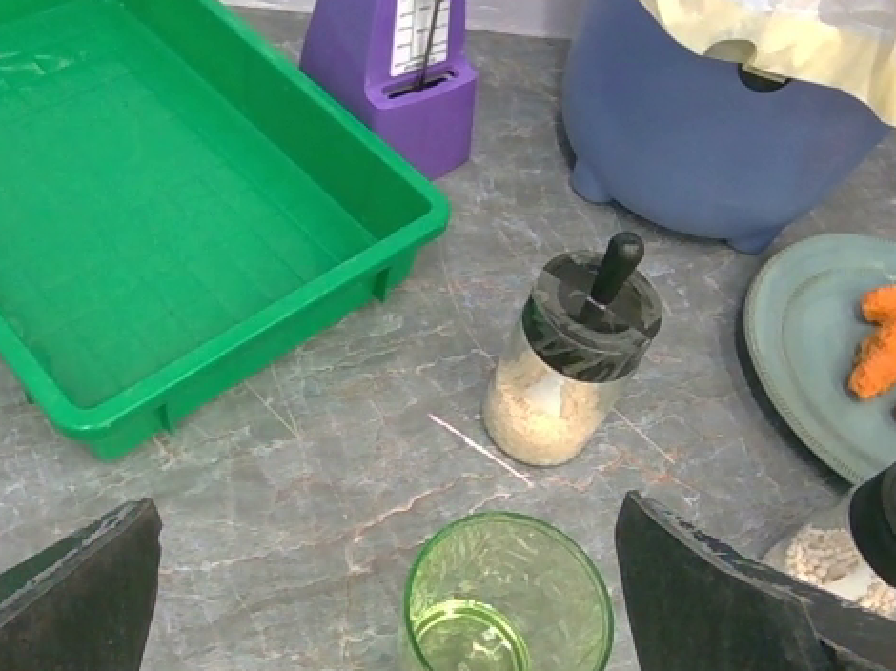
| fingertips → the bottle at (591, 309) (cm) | 25 |
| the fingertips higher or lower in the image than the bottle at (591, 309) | lower |
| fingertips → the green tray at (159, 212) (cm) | 42 |
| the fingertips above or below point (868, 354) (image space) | below |
